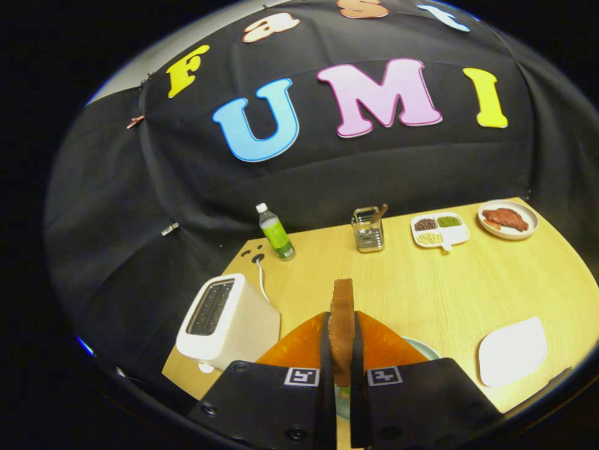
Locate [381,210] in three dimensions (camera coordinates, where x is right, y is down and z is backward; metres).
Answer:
(0.190, -0.041, -0.450)

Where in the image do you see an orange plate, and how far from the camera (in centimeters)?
(387,347), 8.0 centimeters

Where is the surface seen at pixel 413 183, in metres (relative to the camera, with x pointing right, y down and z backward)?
(0.376, -0.167, -0.596)

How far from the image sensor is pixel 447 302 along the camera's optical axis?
0.290m

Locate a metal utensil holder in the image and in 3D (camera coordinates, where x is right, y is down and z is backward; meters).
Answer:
(368, 230), at (0.180, 0.015, -0.515)

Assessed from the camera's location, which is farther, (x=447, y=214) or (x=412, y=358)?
(x=447, y=214)

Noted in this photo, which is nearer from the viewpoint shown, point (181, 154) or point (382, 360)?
point (382, 360)

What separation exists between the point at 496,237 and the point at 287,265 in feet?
2.050

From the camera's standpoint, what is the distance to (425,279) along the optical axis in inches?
14.57

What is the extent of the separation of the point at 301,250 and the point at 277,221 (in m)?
0.143

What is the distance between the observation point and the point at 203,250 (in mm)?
1053

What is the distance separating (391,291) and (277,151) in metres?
0.615

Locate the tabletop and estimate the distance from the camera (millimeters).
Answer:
(468, 287), 288 millimeters

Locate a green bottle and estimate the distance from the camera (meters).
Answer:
(276, 232), 0.632 meters

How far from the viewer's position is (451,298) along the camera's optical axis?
0.962 ft

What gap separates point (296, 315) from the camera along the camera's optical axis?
1.420 feet

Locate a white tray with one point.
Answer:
(511, 351)

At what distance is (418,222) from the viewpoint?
53.5 cm

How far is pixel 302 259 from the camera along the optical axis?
0.632m

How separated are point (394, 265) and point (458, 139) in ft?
1.696

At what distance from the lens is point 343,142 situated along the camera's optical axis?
23.49 inches

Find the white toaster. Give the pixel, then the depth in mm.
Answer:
[226,322], 265 mm

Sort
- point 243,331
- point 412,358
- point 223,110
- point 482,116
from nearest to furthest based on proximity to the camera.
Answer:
point 412,358 → point 243,331 → point 482,116 → point 223,110
